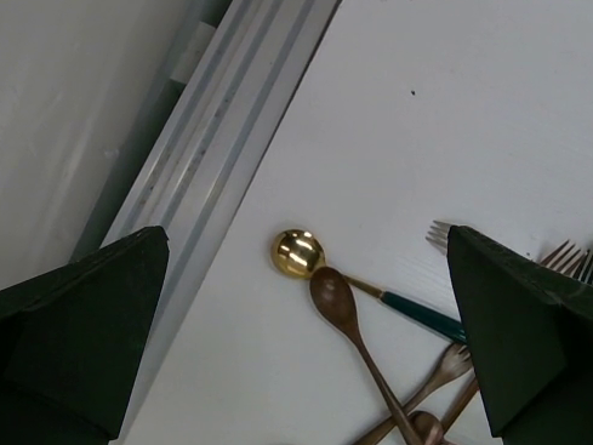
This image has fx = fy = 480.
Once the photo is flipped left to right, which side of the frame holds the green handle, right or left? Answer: left
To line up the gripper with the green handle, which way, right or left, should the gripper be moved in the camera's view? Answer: right
